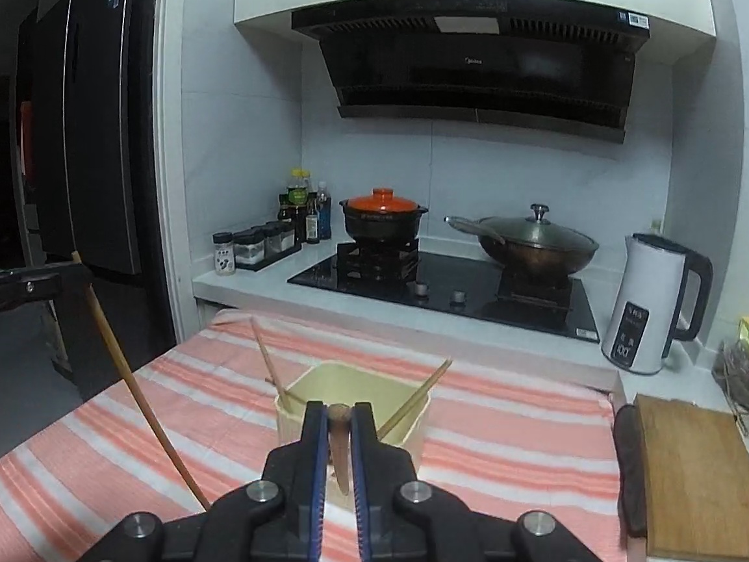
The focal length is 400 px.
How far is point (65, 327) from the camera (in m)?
1.510
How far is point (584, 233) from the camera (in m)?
1.041
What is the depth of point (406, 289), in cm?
94.9
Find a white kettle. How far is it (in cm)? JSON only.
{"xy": [644, 321], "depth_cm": 54.9}
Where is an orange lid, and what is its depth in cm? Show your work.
Pixel: (380, 201)
Opposite edges: (348, 200), (410, 200)
Apparent span = 410 − 348 = 62 px
Physical span ≈ 16.7 cm
Distance = focal length × physical span ÷ apparent span = 400 × 16.7 ÷ 62 = 107.7 cm
